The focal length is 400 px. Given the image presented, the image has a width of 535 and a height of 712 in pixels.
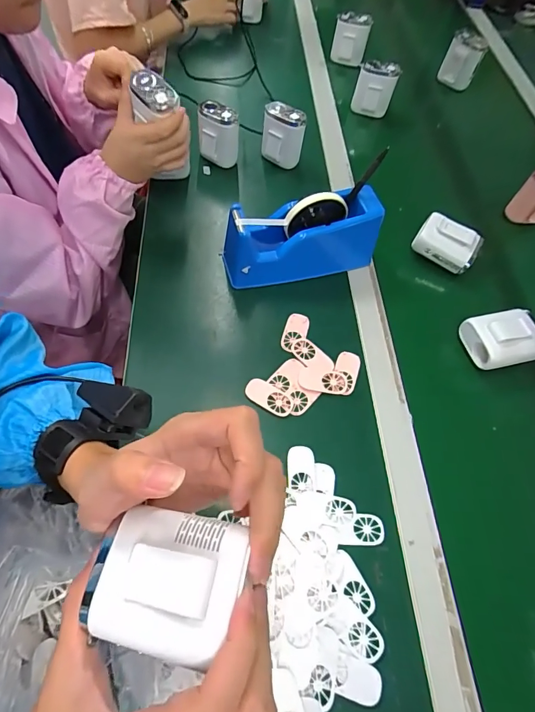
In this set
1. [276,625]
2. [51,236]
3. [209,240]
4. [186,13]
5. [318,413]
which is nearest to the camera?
[276,625]

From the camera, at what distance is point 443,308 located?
2.046 feet

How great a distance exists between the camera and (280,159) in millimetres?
669

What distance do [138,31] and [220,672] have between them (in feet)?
3.390

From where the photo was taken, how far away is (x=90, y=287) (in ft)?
1.854

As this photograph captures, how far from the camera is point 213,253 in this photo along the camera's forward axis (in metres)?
0.575

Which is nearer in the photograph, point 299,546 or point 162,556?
point 162,556

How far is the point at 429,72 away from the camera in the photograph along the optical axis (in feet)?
4.119

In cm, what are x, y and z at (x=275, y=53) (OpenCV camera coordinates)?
(1.6, -67.1, 87.2)

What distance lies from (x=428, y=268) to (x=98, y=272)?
19.52 inches

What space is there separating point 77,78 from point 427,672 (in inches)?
33.22

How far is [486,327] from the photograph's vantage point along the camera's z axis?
505 millimetres

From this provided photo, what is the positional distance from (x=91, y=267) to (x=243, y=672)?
1.678 feet

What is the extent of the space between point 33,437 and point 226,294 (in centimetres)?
31.4

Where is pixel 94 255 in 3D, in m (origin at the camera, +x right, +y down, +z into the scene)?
(-0.246, -0.144, 0.553)

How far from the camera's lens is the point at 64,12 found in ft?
2.343

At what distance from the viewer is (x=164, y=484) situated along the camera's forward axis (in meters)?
0.180

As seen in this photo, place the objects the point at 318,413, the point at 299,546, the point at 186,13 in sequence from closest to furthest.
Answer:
the point at 299,546 → the point at 318,413 → the point at 186,13

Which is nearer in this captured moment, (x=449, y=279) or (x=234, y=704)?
(x=234, y=704)

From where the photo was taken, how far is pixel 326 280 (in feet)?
1.881

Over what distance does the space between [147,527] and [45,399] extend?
157mm

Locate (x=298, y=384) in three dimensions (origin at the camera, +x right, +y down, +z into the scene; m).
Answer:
(0.037, 0.033, 0.488)
